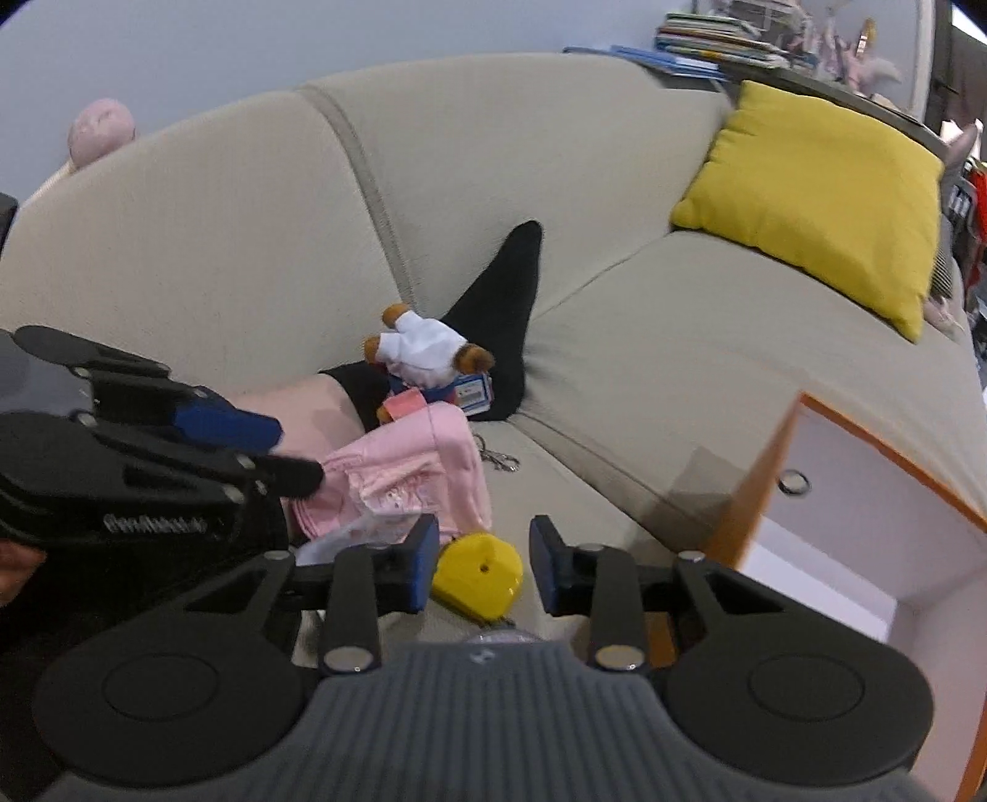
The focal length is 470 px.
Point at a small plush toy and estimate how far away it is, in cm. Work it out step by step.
Pixel: (423, 355)
Opposite edges: (385, 422), (447, 325)
Size in the image = √((447 − 385)² + (422 − 325)²) = 115 px
Real size ≈ 6.7 cm
Depth = focal length × real size / size in the image = 470 × 6.7 / 115 = 27.4 cm
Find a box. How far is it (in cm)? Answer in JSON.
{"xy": [831, 519], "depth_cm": 25.8}
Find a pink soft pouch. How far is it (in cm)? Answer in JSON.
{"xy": [419, 463], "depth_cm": 25.7}
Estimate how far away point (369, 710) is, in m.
0.049
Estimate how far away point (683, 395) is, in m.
0.386
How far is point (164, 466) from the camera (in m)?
0.115
